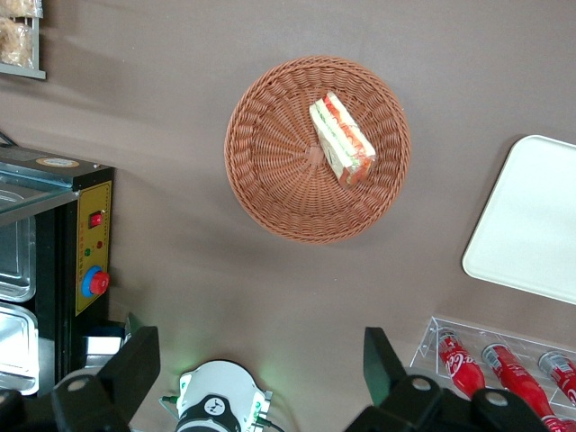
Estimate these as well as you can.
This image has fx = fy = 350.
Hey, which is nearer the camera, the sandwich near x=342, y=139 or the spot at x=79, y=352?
Of the spot at x=79, y=352 and the sandwich near x=342, y=139, the one nearer the lens is the sandwich near x=342, y=139.

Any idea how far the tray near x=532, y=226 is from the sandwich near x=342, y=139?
Taking depth into account, the tray near x=532, y=226 and the sandwich near x=342, y=139 are 0.394 metres apart.

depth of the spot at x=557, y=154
The spot at x=557, y=154 lies at roughly 0.576 metres from the camera.

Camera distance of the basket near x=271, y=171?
The camera is separated from the basket near x=271, y=171 by 0.604 metres.

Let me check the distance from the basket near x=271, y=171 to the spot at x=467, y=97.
Between the basket near x=271, y=171 and the spot at x=467, y=97, the distance is 0.343 metres.

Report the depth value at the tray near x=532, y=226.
From where the picture was taken, the tray near x=532, y=226 is about 0.614 metres away.

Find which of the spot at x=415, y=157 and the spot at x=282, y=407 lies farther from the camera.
Depth comparison of the spot at x=415, y=157 and the spot at x=282, y=407: the farther is the spot at x=282, y=407.

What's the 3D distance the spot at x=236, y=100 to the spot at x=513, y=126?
The distance from the spot at x=236, y=100 to the spot at x=513, y=126 is 0.462 metres.

